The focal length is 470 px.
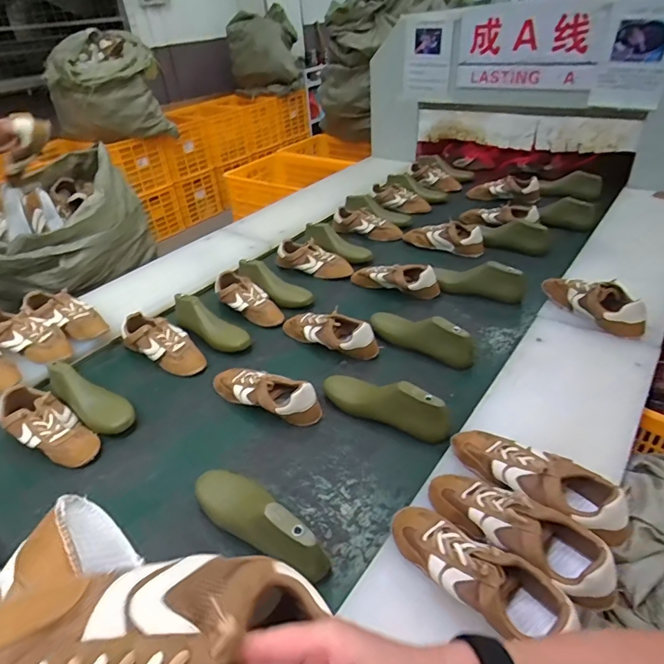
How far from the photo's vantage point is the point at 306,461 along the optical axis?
2.788 feet

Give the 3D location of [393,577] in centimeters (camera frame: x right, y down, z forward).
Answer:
(8.1, 32.1, 60.7)

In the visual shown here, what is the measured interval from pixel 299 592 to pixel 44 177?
179.2 cm

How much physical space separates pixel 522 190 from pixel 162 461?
169.9 centimetres

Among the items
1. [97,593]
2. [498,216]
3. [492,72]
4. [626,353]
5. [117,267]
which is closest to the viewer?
[97,593]

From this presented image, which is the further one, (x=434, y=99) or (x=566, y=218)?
(x=434, y=99)

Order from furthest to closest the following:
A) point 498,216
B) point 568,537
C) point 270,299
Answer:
1. point 498,216
2. point 270,299
3. point 568,537

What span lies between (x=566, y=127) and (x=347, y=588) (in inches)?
73.80

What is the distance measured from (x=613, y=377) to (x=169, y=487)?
0.90 m

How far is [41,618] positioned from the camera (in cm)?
25.4

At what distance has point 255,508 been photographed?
0.72m

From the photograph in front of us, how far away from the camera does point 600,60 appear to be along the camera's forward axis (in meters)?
1.73

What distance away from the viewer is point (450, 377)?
1039mm

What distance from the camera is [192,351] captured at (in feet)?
3.56

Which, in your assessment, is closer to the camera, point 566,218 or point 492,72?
point 566,218

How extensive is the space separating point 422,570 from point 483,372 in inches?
22.11

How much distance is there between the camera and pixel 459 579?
551 mm

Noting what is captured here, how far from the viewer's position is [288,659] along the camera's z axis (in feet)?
0.93

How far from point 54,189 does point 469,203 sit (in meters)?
1.58

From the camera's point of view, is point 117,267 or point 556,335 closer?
point 556,335

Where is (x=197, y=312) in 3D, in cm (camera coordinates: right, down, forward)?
(-33.5, -4.7, 115.7)

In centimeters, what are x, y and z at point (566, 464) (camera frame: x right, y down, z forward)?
(33.2, 18.8, 65.8)

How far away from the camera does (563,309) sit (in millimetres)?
1110
